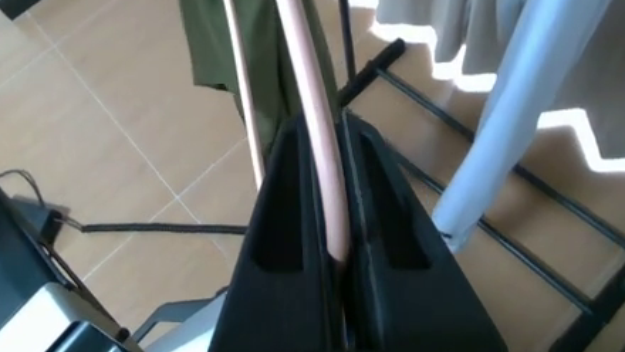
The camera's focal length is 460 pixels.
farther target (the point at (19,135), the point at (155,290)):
the point at (19,135)
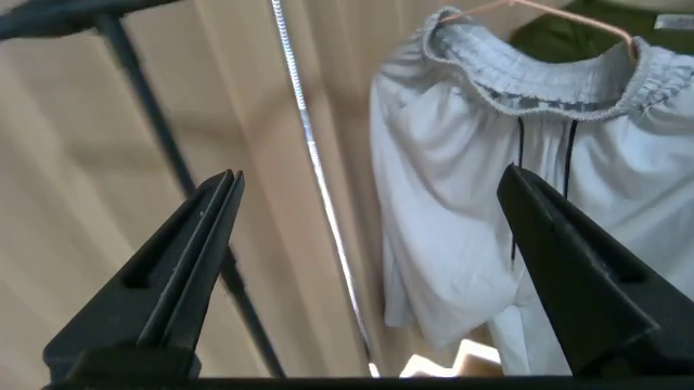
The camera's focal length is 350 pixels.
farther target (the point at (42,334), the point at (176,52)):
the point at (42,334)
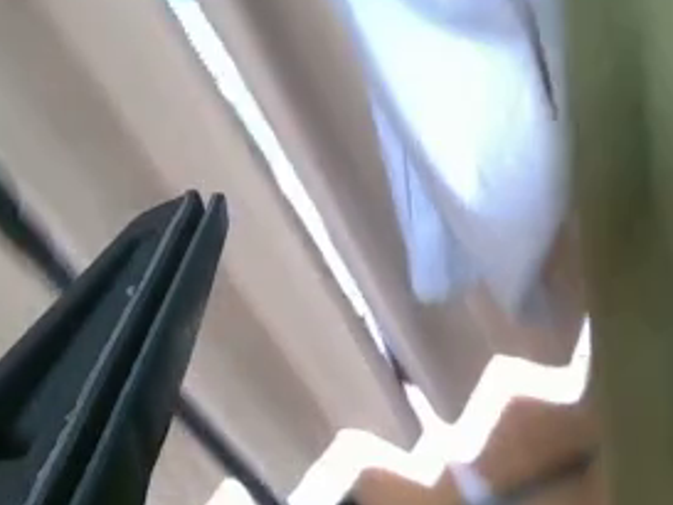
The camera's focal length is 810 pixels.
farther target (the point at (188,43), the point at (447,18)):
the point at (188,43)
